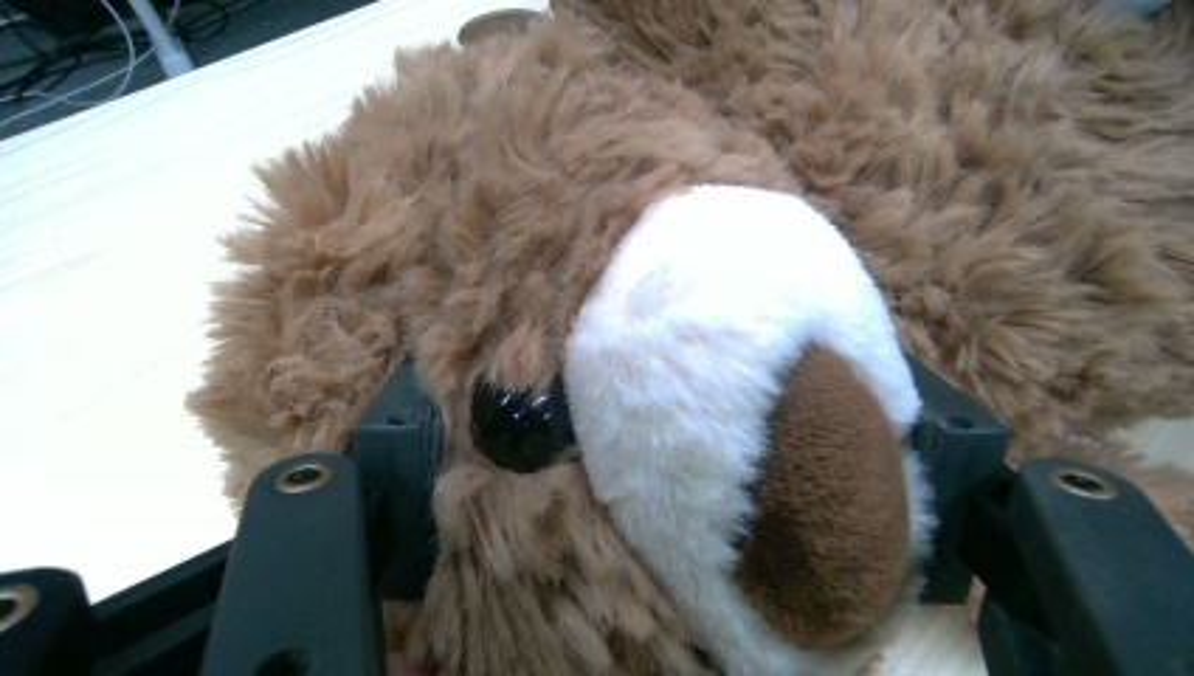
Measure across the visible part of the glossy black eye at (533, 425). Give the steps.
True size ~ 1.3 cm
Opposite edges: (475, 430), (571, 423)
Apparent size = sqrt((571 - 475)**2 + (430 - 423)**2) = 96 px
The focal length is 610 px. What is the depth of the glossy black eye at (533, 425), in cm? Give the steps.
Distance = focal length * true size / apparent size = 610 * 1.3 / 96 = 8.3 cm
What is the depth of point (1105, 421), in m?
0.157
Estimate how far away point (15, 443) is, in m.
0.181
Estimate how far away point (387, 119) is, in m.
0.114
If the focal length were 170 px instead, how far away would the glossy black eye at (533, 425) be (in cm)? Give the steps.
Distance = focal length * true size / apparent size = 170 * 1.3 / 96 = 2.3 cm
